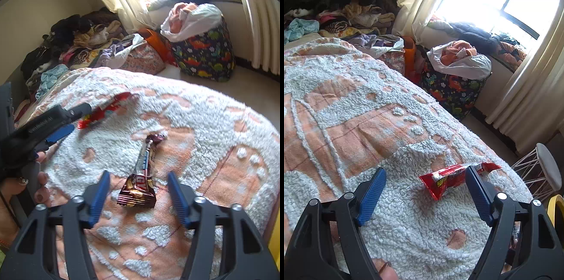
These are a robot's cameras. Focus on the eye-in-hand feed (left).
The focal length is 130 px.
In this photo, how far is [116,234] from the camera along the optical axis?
0.099 meters

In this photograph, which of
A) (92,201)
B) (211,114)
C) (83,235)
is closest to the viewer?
(83,235)

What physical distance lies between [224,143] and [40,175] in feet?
0.702

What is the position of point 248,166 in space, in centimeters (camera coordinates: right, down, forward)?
(10.4, 2.5, 9.2)

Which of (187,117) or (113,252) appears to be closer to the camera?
(113,252)

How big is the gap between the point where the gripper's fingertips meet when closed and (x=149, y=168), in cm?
1.7

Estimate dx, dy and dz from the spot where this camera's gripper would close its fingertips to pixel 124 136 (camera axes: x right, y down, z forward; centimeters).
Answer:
(-2.1, -4.2, 4.2)

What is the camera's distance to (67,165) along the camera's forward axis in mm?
179

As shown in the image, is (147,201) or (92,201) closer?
(92,201)

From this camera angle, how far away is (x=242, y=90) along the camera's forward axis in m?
0.709

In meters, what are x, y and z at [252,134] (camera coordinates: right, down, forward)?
(0.123, -0.007, 0.106)

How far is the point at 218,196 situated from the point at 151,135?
3.72 inches

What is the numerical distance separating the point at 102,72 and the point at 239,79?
3.452 feet

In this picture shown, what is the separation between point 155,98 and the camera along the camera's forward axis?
7.21 inches

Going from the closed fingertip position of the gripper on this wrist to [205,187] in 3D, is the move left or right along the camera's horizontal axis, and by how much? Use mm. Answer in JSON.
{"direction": "right", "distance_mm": 57}

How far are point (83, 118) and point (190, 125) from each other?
6.39 inches

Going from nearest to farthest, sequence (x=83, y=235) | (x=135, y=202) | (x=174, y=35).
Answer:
1. (x=83, y=235)
2. (x=135, y=202)
3. (x=174, y=35)

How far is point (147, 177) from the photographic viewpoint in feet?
0.369

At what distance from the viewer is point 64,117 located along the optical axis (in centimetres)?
12.5

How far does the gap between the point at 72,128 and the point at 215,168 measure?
23.2 cm

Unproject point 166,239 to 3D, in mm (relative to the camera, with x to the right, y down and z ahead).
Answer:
(23, 84, 87)

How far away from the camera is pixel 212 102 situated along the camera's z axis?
5.73 inches

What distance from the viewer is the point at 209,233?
4.6 cm

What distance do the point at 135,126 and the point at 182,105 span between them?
6.6 centimetres

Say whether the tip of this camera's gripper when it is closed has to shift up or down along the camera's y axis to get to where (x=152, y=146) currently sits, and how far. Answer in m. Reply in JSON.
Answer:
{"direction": "up", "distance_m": 0.031}

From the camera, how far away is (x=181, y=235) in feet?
0.279

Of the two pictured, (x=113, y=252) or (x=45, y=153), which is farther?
(x=45, y=153)
